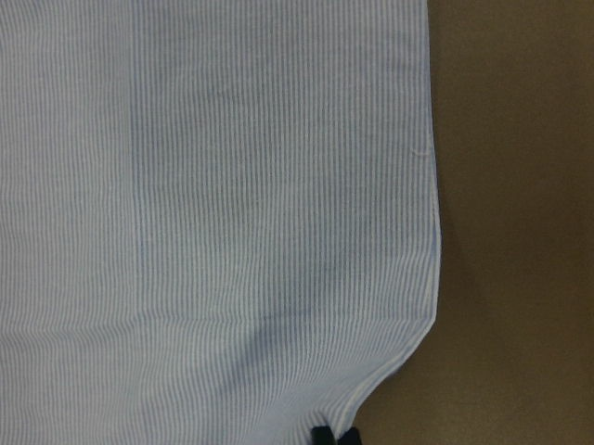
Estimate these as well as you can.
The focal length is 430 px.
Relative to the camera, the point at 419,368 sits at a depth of 21 cm.
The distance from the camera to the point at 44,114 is 23 cm.
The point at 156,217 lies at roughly 22 cm from the camera.
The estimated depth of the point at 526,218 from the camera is 20 cm.
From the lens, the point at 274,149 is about 22 cm away.
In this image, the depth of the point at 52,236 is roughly 23 cm.
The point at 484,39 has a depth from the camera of 20 cm.
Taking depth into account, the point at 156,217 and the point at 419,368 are 15 cm apart.
